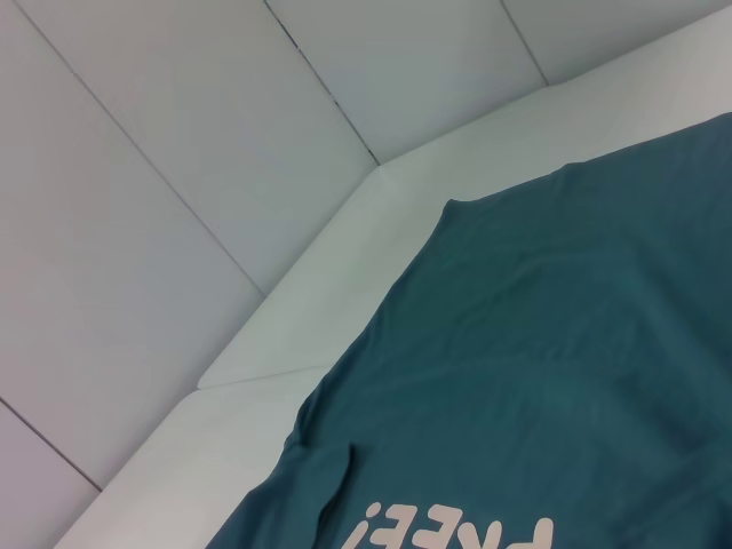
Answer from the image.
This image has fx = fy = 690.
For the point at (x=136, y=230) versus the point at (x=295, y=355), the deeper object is the point at (x=136, y=230).
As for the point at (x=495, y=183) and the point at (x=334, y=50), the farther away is the point at (x=334, y=50).
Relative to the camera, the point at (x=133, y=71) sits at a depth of 104.2 centimetres.
